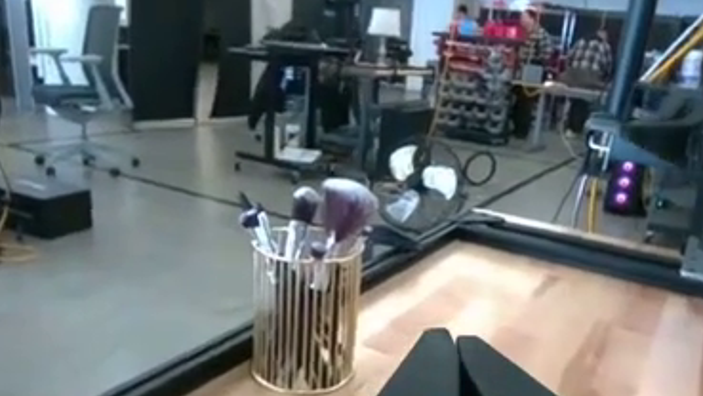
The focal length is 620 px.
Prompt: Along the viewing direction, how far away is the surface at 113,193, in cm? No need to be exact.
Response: approx. 308 centimeters

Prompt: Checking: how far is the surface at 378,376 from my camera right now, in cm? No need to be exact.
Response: approx. 37 centimeters

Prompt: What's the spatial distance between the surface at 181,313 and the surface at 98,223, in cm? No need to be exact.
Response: approx. 89 centimeters

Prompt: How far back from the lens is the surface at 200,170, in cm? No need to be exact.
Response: approx. 344 centimeters

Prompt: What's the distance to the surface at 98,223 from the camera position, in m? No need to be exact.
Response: approx. 2.72 meters

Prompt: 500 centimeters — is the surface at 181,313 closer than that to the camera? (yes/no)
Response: yes

